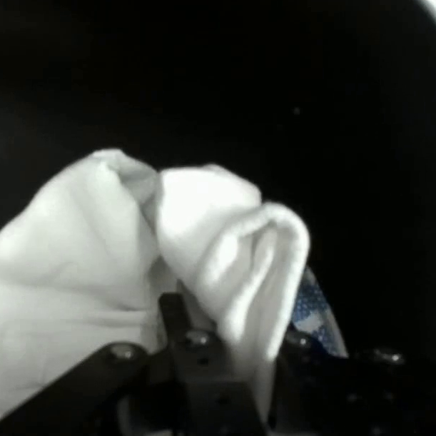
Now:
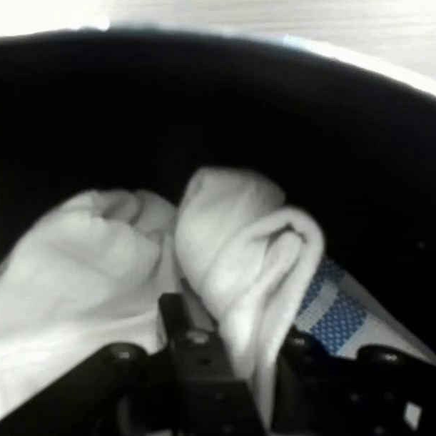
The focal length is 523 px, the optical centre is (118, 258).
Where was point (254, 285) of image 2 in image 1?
moved
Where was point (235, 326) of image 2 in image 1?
moved
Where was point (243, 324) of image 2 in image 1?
moved
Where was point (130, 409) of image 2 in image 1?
on the gripper
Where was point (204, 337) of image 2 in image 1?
on the gripper
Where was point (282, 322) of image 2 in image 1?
moved
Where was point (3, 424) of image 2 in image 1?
on the gripper
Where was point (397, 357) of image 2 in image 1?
on the gripper
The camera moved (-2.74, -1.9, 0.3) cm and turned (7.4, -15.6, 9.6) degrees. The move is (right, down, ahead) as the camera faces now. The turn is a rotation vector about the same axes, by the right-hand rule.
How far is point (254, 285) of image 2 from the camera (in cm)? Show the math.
In image 1: it moved, so can't triangulate
Depth by eye ≈ 14.3 cm
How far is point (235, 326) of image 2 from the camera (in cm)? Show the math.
In image 1: it moved, so can't triangulate
Depth by eye ≈ 13.9 cm
